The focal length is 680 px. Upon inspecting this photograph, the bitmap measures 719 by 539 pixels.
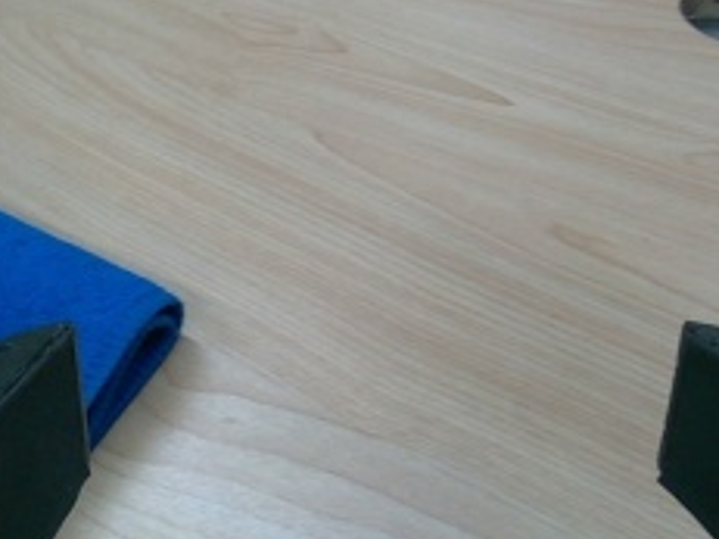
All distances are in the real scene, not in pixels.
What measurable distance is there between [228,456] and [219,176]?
105 millimetres

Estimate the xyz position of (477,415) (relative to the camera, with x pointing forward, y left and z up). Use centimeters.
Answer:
(18.2, -3.1, -3.9)

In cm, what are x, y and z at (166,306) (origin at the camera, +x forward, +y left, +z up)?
(17.6, 5.1, -1.0)

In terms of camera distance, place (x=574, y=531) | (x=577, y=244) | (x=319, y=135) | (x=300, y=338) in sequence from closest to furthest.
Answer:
1. (x=574, y=531)
2. (x=300, y=338)
3. (x=577, y=244)
4. (x=319, y=135)

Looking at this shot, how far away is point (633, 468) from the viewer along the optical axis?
0.173m

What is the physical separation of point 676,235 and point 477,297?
0.070m

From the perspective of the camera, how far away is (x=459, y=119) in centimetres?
25.7

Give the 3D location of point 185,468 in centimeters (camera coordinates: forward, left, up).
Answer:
(17.0, 4.5, -5.2)

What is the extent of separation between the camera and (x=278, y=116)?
0.258 m

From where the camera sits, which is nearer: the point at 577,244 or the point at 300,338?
the point at 300,338

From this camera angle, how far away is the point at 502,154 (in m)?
0.245

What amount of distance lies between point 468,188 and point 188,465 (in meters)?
0.130

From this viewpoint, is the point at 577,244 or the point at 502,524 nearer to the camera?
the point at 502,524

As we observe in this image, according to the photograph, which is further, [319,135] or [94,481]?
[319,135]

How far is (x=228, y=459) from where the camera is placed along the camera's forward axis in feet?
0.565

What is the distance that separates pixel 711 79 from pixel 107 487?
0.852 feet

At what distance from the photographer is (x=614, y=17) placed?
0.299 meters

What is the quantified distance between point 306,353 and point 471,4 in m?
0.190

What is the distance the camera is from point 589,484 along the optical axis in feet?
0.560

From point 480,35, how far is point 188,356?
0.611 ft

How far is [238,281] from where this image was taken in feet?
0.684

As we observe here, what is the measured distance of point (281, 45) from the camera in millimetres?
286

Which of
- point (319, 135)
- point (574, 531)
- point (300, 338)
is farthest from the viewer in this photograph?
point (319, 135)
